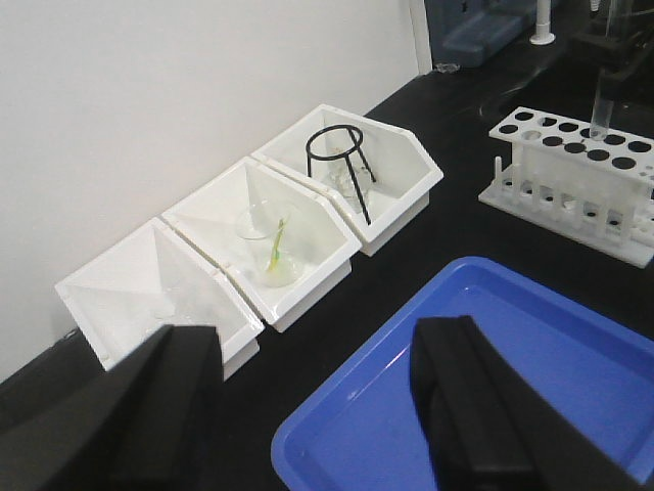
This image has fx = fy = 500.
**How far apart are the surface at (x=429, y=469) and the surface at (x=126, y=78) in real space, point to point?**
58.8 centimeters

**Is the surface at (x=425, y=109) more in the foreground than the surface at (x=266, y=328)? Return a boolean.**
false

**Depth-wise, how much farther is the surface at (x=126, y=78) than the surface at (x=429, y=469)?**
18.8 centimeters

**What's the distance between the surface at (x=425, y=109) and the surface at (x=266, y=328)?**
51.6 centimeters

**Is distance camera to the surface at (x=265, y=239) smaller than 50 centimeters? Return a boolean.**
false

**Report the depth value at the surface at (x=539, y=472).**
7.1 centimeters

**What depth does the camera see the surface at (x=206, y=35) at?**
71.6 centimeters

